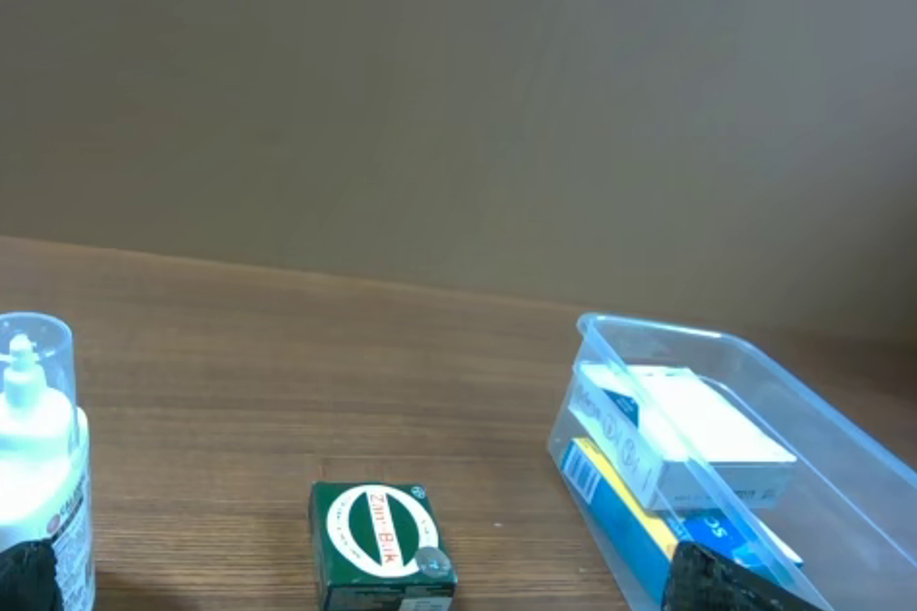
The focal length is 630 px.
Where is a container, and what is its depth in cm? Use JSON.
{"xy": [888, 542], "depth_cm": 31.7}
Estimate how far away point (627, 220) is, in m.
0.652
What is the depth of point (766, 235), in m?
0.688
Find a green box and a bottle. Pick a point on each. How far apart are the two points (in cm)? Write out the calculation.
Green box: at (379, 553), depth ≈ 29.4 cm
Bottle: at (30, 478), depth ≈ 19.6 cm
Offset across the image ≈ 12.4 cm
Depth offset = 29.4 - 19.6 = 9.8 cm
Distance = √(offset across the image² + depth offset²) = √(12.4² + 9.8²) = 15.8 cm
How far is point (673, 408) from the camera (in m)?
0.374
